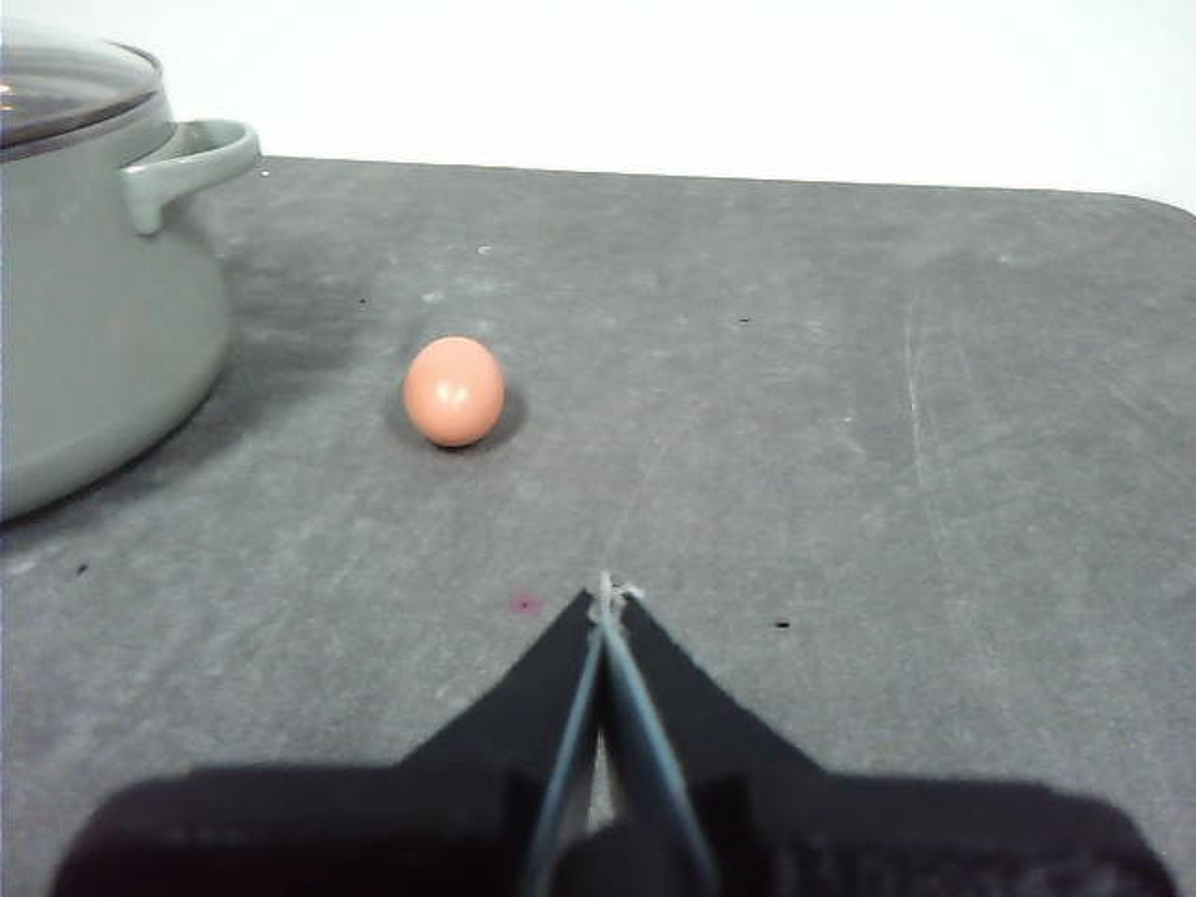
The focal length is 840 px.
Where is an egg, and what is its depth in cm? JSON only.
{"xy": [453, 389], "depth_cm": 35.0}
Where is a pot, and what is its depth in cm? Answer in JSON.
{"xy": [94, 318], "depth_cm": 29.5}
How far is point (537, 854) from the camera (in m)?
0.074
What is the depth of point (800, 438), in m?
0.382
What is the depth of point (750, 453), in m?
0.371
